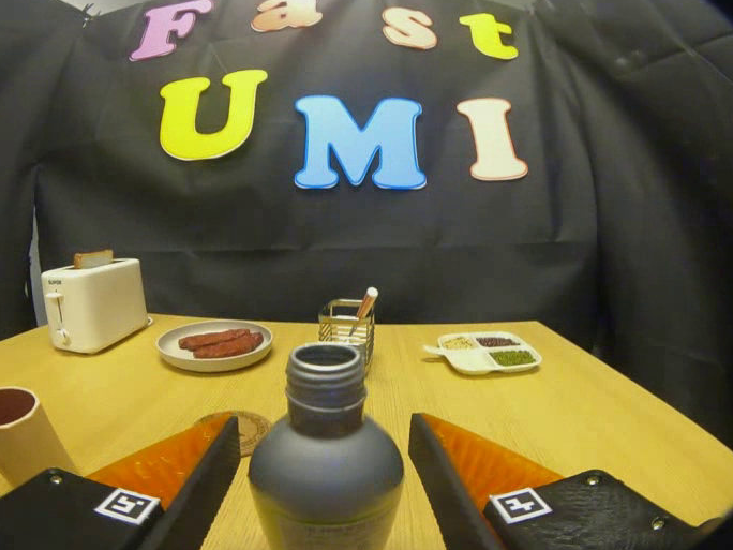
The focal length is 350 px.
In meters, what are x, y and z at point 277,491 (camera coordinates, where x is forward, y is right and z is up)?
(0.096, -0.029, -0.086)

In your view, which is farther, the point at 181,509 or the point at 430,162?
the point at 430,162

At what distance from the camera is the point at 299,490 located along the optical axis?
0.09 meters

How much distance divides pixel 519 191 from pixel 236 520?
85.0 cm

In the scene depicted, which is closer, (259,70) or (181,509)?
(181,509)

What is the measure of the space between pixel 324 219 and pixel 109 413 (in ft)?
2.03

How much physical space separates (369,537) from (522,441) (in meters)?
0.25

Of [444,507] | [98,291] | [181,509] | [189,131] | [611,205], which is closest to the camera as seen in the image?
[181,509]

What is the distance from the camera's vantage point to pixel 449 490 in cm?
8.9

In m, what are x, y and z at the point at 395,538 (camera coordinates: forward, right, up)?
(0.166, 0.026, -0.198)

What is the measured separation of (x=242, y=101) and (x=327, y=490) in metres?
0.93

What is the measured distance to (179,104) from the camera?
0.74 metres

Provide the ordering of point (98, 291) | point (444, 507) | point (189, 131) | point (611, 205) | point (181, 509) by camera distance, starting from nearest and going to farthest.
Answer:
point (181, 509) → point (444, 507) → point (98, 291) → point (611, 205) → point (189, 131)

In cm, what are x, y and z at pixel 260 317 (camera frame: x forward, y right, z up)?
(80.6, -25.1, -11.8)

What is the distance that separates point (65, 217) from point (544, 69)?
59.16 inches

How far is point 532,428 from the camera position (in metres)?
0.31

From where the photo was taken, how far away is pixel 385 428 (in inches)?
13.27

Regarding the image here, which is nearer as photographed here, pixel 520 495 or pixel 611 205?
pixel 520 495

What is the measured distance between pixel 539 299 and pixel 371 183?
50.2 centimetres

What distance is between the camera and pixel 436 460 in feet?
0.36

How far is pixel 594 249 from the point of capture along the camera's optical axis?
2.352ft

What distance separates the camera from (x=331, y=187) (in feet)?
2.53

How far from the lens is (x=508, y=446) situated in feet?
0.94
